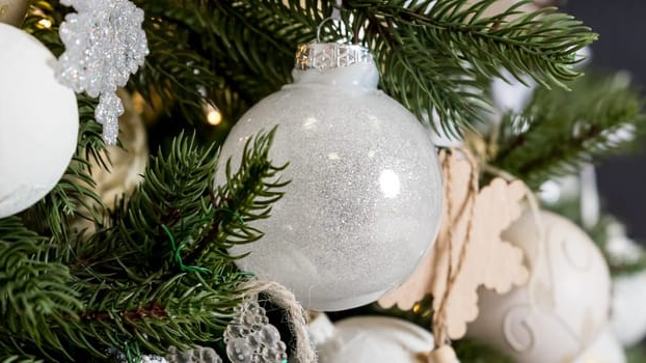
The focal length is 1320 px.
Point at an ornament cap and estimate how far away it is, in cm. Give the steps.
Location: (329, 56)
Edge pixels: (295, 58), (371, 54)
Size in the image = √((371 − 295)² + (58 − 54)²) = 76 px
Physical size ≈ 2.7 cm
Depth = focal length × physical size ÷ size in the image = 1320 × 2.7 ÷ 76 = 46.9 cm
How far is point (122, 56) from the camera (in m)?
0.438
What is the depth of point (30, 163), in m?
0.389
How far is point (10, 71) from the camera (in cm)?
38.5
